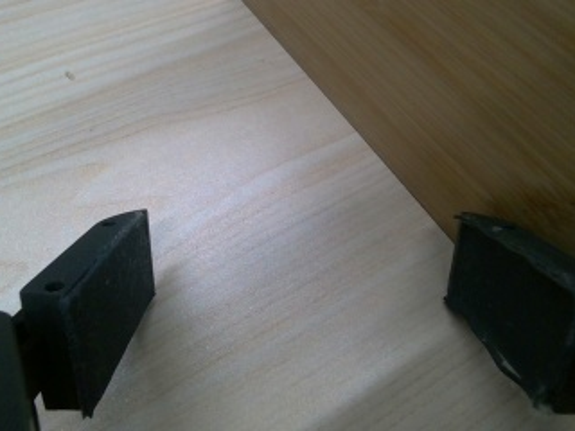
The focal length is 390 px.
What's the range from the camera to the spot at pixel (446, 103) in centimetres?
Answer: 12.7
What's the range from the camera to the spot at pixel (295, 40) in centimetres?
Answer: 18.2
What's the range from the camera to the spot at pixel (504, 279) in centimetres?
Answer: 8.7
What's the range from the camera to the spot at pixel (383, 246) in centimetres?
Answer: 14.9
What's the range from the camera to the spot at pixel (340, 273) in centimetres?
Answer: 14.3
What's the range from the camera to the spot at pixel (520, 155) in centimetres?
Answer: 11.3
